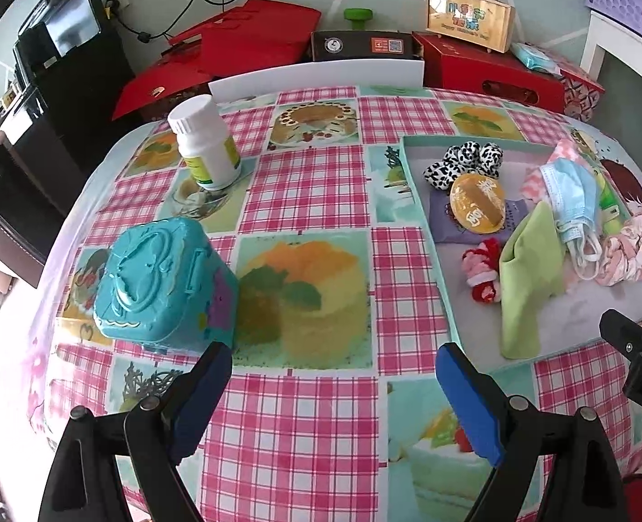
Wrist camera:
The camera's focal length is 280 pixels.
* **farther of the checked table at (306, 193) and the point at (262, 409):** checked table at (306, 193)
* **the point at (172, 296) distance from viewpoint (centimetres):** 13
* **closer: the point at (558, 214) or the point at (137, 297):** point at (137, 297)
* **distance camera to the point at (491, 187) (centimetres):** 19
